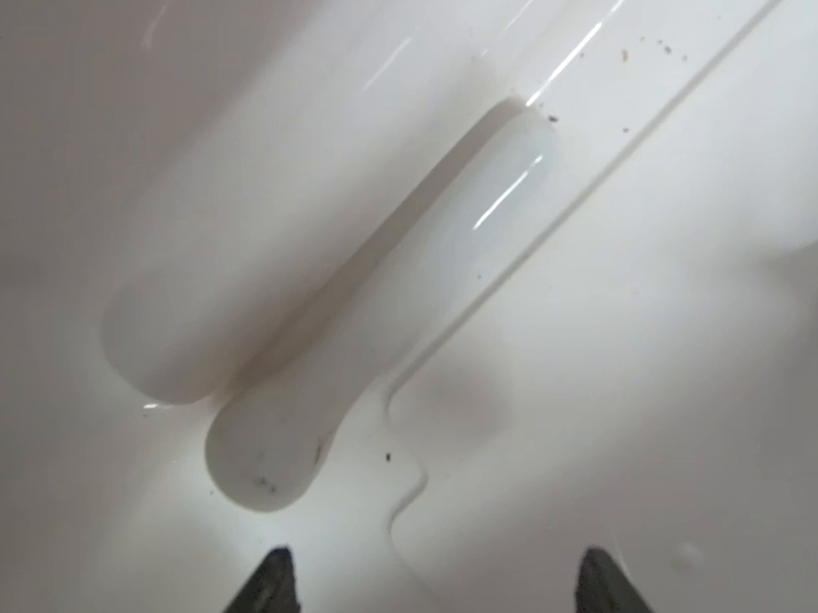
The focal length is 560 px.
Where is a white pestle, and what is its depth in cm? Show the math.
Location: (273, 430)
Edge pixels: (222, 491), (545, 166)
Apparent size = √((545 - 222)² + (491 - 166)²) = 458 px
Physical size ≈ 9.7 cm
Distance from the camera = focal length × physical size / apparent size = 560 × 9.7 / 458 = 11.9 cm
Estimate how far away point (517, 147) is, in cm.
11.4
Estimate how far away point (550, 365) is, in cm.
12.1
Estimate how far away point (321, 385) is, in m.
0.12
